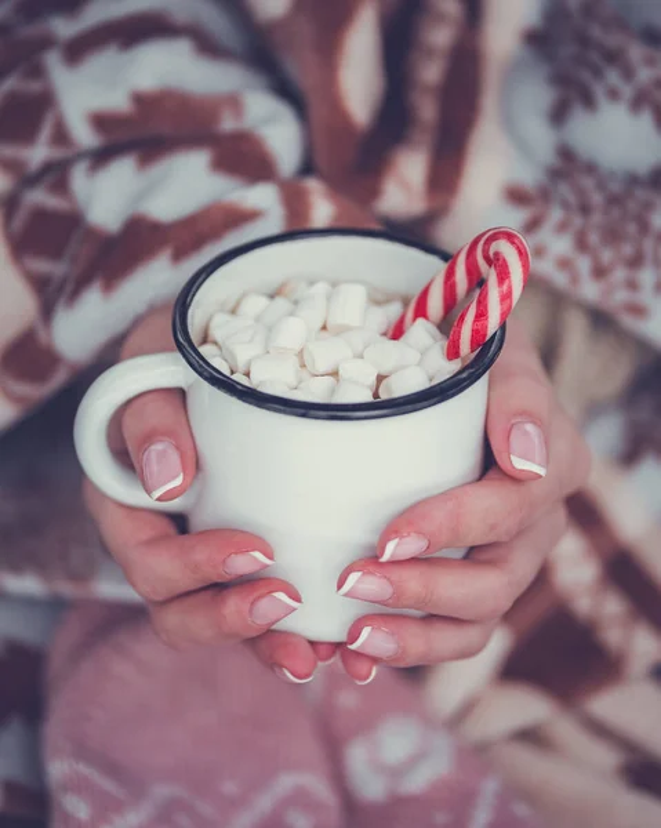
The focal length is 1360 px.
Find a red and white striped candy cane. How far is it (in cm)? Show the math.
Location: (462, 279)
Endpoints: (391, 338), (525, 240)
Apparent span = √((525 - 391)² + (338 - 240)²) = 166 px
Actual span ≈ 4.3 cm
Distance = focal length × actual span / apparent span = 1360 × 4.3 / 166 = 35.2 cm
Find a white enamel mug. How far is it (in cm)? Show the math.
Location: (298, 442)
Endpoints: (133, 359), (464, 549)
Apparent span = √((464 - 133)² + (549 - 359)²) = 382 px
Actual span ≈ 9.7 cm
Distance = focal length × actual span / apparent span = 1360 × 9.7 / 382 = 34.5 cm
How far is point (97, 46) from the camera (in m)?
0.49
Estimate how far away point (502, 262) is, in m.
0.35
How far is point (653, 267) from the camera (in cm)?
50.3
